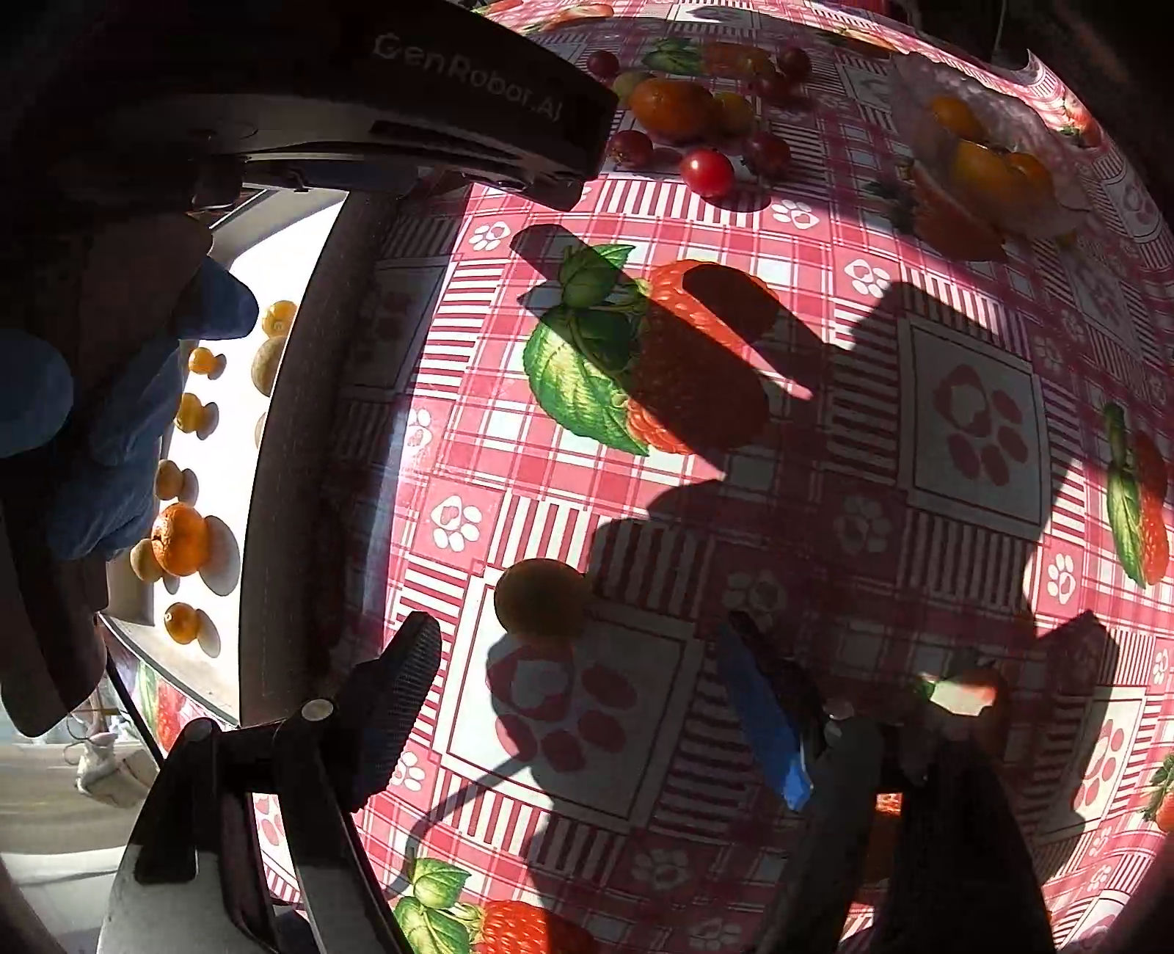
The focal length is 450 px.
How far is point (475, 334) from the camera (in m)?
0.16
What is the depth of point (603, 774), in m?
0.12
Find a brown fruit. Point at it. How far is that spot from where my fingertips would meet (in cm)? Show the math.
Where the fingertips would meet: pixel (579, 626), depth: about 12.9 cm
Brown fruit: pixel (540, 597), depth: about 11.6 cm
Forward = object depth - fingertip depth = 11.6 - 12.9 = -1.3 cm
Right of the fingertips: about -1.0 cm
Down from the fingertips: about -1.1 cm
Distance = sqrt(forward^2 + right^2 + down^2) = sqrt((-1.3)^2 + (-1.0)^2 + (-1.1)^2) = 2.0 cm
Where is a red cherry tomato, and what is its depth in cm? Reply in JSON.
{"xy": [706, 170], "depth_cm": 13.6}
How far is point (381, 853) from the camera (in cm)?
13.2
